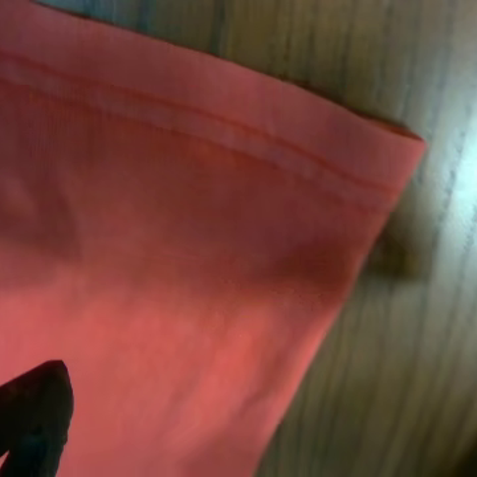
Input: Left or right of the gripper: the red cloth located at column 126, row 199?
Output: left
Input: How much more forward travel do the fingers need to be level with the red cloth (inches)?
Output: 1.3
